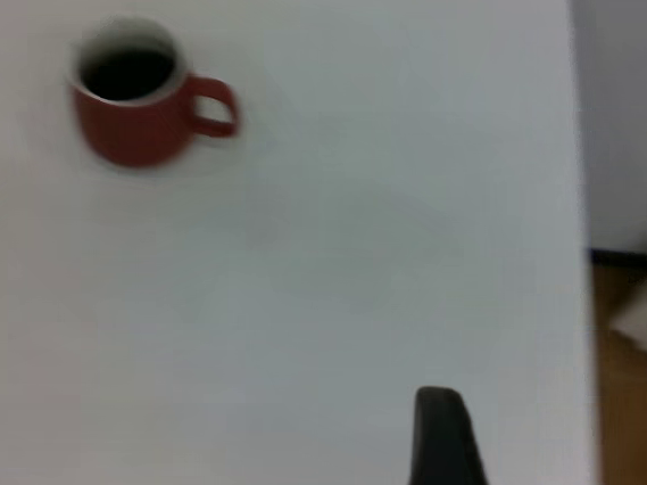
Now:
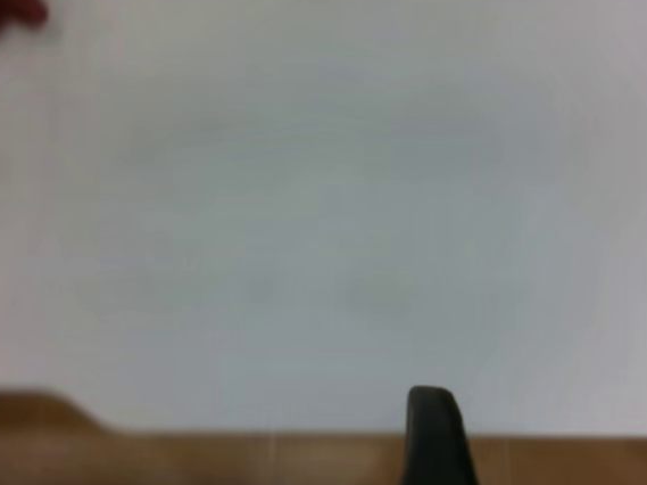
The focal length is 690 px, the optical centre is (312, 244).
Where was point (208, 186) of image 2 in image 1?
[119, 305]
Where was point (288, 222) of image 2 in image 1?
[191, 347]
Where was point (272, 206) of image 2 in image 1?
[178, 330]
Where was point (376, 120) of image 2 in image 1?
[284, 261]
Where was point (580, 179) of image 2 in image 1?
[456, 335]
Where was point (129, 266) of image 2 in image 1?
[28, 376]
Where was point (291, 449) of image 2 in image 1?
out of view
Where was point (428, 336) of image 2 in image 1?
[309, 470]
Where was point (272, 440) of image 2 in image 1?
out of view
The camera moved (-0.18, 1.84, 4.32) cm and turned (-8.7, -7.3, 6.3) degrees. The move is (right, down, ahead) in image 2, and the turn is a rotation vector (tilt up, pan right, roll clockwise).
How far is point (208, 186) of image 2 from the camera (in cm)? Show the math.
Match in image 1: (119, 305)
Lens distortion: small
With the camera's turn undone = (119, 305) rotated by (8.7, 7.3, -6.3) degrees = (213, 215)
Shift in y = 215 - 186 = 29 px
Pixels from centre = 215 - 244 = -29 px
Depth = (focal length × move down - pixels from centre × move ahead) / shift = (690 × 1.84 - (-29) × 4.32) / 29 = (1269.6 - (-125.28)) / 29 = 1394.88 / 29 = 48.1 cm
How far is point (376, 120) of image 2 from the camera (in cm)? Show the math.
Match in image 1: (284, 261)
Lens distortion: small
With the camera's turn undone = (284, 261) rotated by (8.7, 7.3, -6.3) degrees = (368, 154)
Shift in y = 154 - 120 = 34 px
Pixels from centre = 154 - 244 = -90 px
Depth = (focal length × move down - pixels from centre × move ahead) / shift = (690 × 1.84 - (-90) × 4.32) / 34 = (1269.6 - (-388.8)) / 34 = 1658.4 / 34 = 48.8 cm
